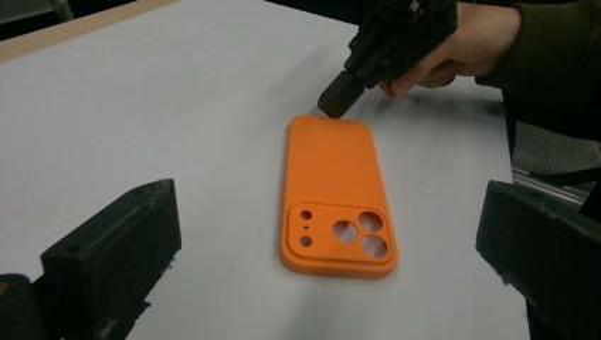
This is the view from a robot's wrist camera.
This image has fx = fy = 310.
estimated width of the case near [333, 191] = 7.5 centimetres.
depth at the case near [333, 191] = 22.4 centimetres.
